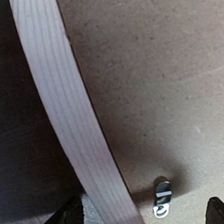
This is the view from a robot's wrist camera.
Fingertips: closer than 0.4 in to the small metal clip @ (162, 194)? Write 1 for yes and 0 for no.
0

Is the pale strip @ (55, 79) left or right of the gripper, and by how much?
Close to 1.4 in left.

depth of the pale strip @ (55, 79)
It's 3.0 in away.

